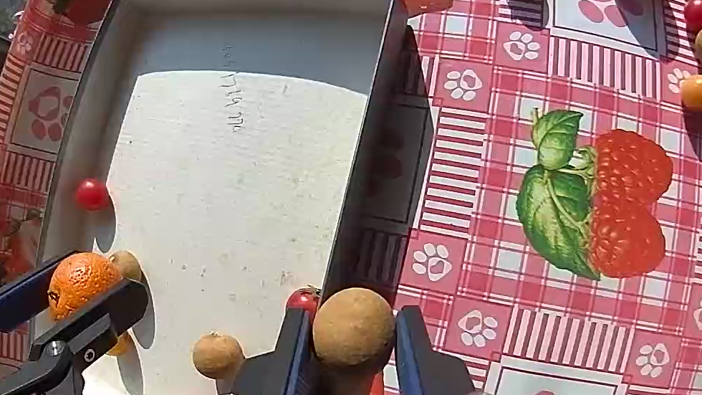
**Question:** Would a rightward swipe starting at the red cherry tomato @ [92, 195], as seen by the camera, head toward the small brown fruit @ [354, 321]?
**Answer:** yes

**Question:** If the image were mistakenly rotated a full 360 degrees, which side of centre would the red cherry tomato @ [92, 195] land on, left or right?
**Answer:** left

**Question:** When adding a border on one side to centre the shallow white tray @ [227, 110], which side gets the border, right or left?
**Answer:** left

